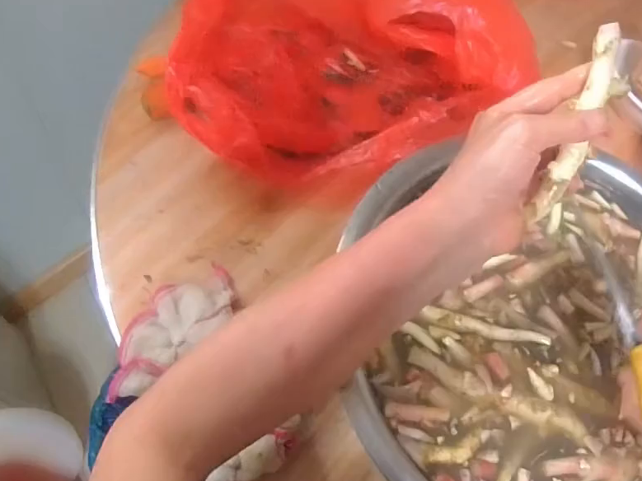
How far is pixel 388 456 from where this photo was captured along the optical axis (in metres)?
0.296

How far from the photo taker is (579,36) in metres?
0.742

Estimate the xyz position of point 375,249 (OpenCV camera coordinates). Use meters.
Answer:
(0.031, 0.005, 0.288)

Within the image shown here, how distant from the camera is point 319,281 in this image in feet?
0.951

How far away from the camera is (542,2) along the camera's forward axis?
75.6 cm

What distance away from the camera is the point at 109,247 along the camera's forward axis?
19.42 inches

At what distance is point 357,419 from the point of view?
309mm

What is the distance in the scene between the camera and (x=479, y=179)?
0.279 metres

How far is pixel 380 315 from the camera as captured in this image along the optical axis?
11.46 inches

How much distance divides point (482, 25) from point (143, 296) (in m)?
0.398

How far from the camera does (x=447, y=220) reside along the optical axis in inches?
11.03

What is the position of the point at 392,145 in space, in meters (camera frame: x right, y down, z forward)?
(0.066, -0.092, 0.479)

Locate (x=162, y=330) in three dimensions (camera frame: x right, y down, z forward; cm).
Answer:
(-13.7, 7.1, 41.3)
